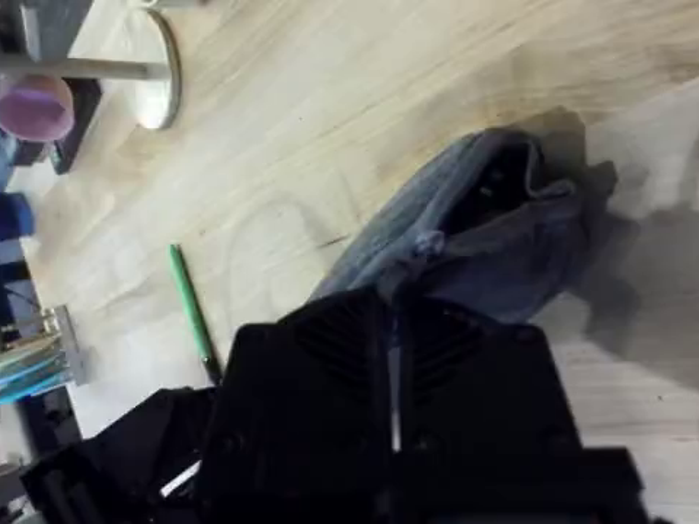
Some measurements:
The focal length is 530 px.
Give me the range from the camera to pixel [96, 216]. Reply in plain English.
26.4 inches.

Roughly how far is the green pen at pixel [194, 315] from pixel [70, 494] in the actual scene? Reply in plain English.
I get 9.8 inches.

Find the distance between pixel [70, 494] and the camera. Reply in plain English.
Roughly 10.9 inches.

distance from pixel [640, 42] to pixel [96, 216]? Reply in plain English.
It's about 24.9 inches.

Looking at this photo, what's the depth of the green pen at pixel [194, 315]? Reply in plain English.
20.4 inches from the camera.

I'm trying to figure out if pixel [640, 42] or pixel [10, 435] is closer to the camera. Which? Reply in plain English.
It looks like pixel [640, 42] is nearer.

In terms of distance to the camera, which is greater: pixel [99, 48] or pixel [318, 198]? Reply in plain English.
Farther: pixel [99, 48]

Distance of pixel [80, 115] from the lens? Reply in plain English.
23.9 inches, roughly.

